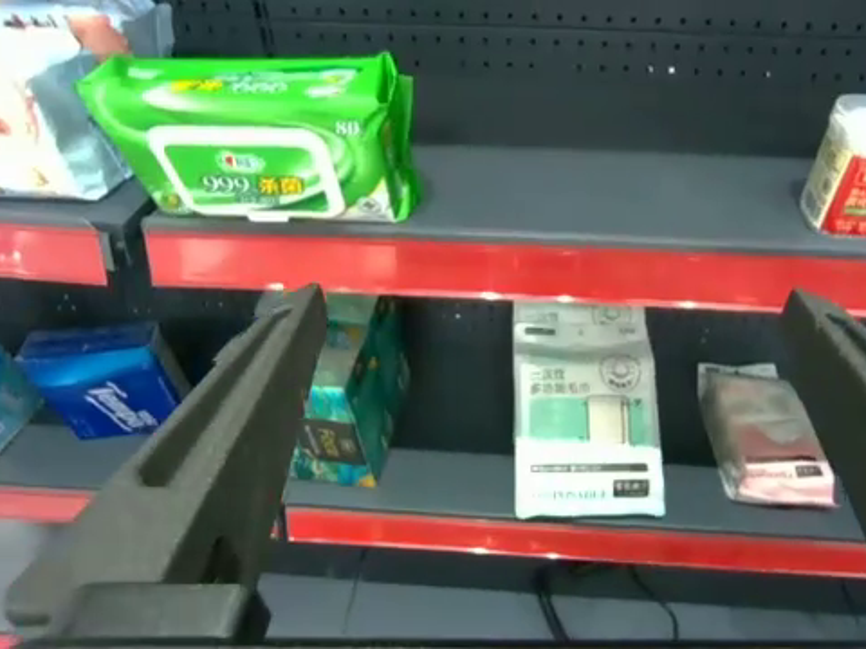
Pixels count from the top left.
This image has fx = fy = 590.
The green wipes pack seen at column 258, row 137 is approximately 10.3 centimeters in width.
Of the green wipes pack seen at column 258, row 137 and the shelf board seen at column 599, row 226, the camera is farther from the shelf board.
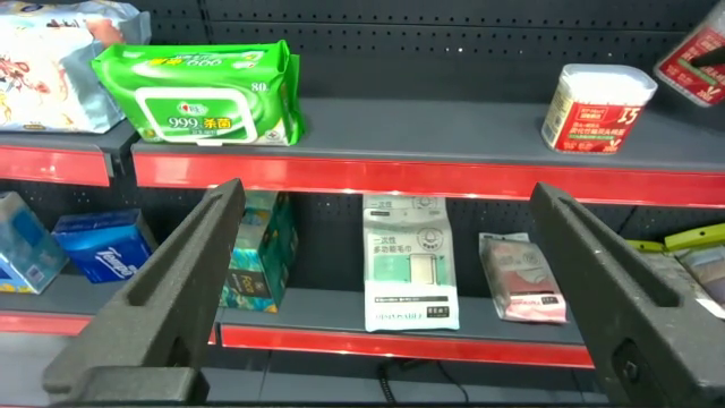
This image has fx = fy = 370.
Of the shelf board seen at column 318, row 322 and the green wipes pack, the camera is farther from the shelf board.
